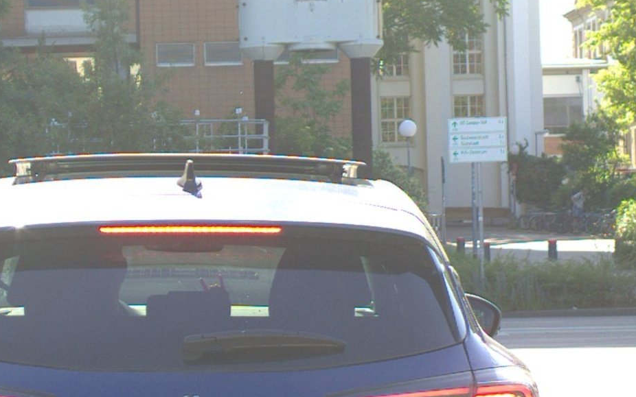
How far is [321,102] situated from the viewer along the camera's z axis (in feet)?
218

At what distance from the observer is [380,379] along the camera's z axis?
496cm

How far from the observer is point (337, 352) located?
16.4 feet

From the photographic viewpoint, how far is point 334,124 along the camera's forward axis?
67641 mm

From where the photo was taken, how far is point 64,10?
79.6 m

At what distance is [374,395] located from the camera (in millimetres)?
4973

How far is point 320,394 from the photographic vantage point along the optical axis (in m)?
4.94

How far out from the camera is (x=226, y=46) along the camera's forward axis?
79.6 metres
